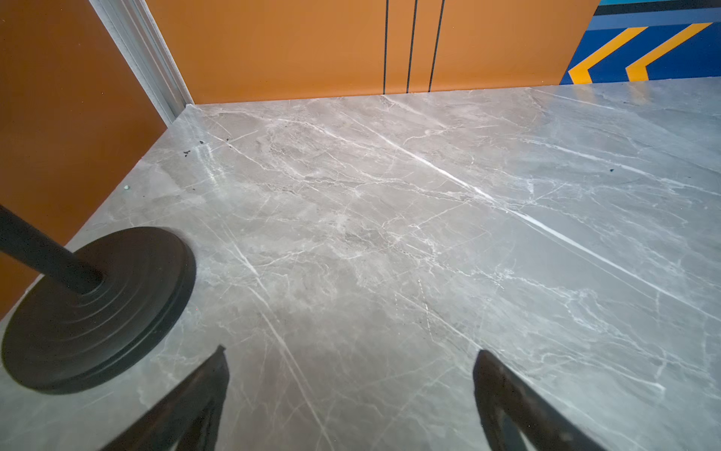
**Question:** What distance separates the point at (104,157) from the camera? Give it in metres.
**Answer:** Approx. 0.320 m.

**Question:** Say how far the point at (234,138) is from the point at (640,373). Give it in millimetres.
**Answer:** Approx. 409 mm.

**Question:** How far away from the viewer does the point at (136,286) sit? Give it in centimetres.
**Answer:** Approx. 17.7 cm.

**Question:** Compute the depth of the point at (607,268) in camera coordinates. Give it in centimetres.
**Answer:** Approx. 18.3 cm.

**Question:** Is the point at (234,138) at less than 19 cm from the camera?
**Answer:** No.

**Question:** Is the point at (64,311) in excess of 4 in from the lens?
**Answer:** Yes.

